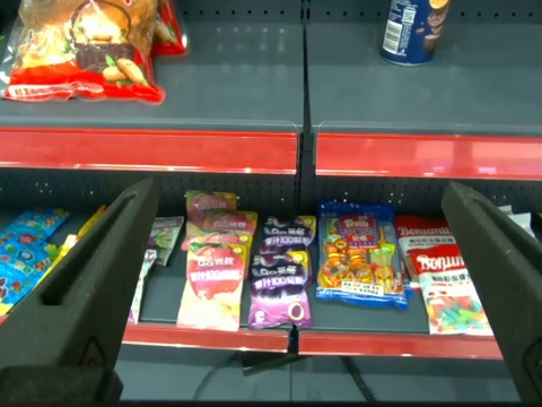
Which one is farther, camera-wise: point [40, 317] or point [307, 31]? Point [307, 31]
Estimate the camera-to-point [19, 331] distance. 75 mm
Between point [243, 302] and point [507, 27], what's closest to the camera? Point [507, 27]
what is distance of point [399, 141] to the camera 344 mm
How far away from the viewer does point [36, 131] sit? 373 mm
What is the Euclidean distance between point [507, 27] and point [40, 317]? 660 mm
